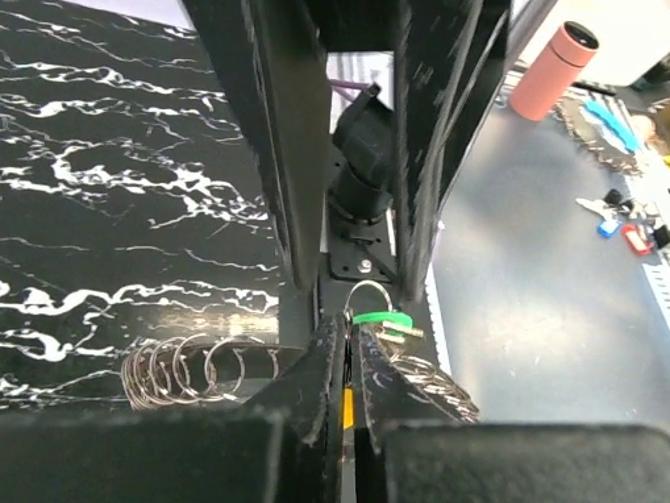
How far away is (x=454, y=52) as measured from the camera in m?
0.105

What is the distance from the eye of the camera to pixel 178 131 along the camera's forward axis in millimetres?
570

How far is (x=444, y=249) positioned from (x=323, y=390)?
51.7 centimetres

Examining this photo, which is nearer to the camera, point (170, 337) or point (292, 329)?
point (170, 337)

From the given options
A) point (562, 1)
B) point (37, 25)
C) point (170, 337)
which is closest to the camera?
point (170, 337)

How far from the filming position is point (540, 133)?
2.555 ft

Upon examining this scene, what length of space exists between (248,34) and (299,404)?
0.259ft

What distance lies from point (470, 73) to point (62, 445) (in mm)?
126

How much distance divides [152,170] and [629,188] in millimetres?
686

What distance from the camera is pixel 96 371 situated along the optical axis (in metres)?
0.410

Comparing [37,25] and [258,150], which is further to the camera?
[37,25]

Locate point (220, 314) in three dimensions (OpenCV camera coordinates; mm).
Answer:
(-103, 57, 469)

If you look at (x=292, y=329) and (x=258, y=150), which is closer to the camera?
(x=258, y=150)

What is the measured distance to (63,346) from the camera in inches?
16.30

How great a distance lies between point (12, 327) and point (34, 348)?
0.025 m

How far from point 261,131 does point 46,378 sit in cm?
36.3

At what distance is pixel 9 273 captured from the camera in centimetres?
43.3

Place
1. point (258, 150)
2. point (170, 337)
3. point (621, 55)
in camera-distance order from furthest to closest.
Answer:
1. point (621, 55)
2. point (170, 337)
3. point (258, 150)

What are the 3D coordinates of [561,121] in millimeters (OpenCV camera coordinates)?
(366, -210, 816)

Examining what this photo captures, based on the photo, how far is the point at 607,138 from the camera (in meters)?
0.828

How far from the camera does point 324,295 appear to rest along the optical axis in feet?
1.663

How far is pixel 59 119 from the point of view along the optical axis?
0.532 m

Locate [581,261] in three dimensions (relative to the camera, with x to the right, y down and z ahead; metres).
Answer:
(0.319, 0.013, 0.649)
